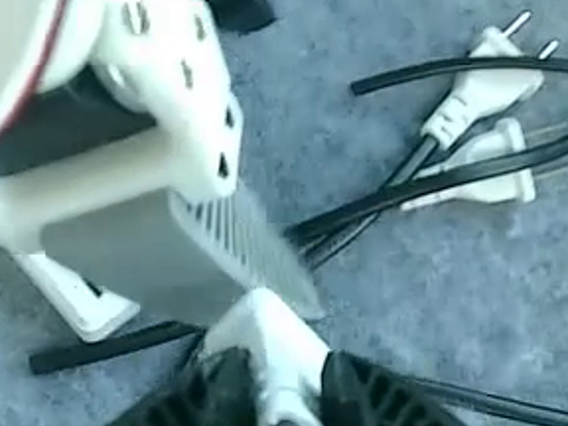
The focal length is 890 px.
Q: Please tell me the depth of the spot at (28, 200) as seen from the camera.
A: 140 mm.
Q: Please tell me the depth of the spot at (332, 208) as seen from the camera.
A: 252 mm.
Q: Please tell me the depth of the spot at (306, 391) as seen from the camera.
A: 122 mm.
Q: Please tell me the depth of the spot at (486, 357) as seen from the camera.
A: 243 mm.
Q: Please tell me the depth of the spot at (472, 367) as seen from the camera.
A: 242 mm.
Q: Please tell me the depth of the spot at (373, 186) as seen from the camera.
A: 255 mm.
